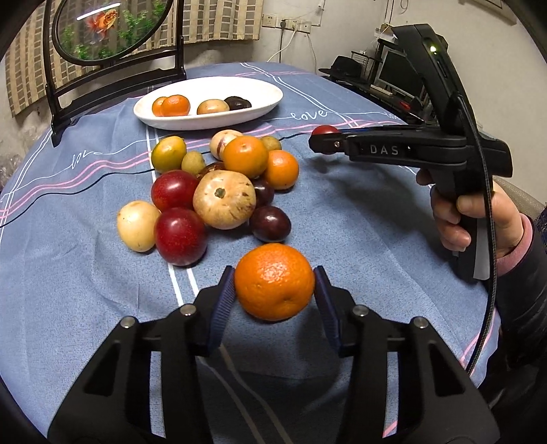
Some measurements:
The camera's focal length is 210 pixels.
| the spot at (159, 70) camera distance | 0.360 metres |
| range the spot at (337, 332) to the spot at (164, 118) | 0.271 metres |
| viewer distance to the spot at (164, 118) | 0.214 metres |
| the spot at (232, 204) depth | 0.134 metres |
| the spot at (210, 95) camera distance | 0.351 metres |
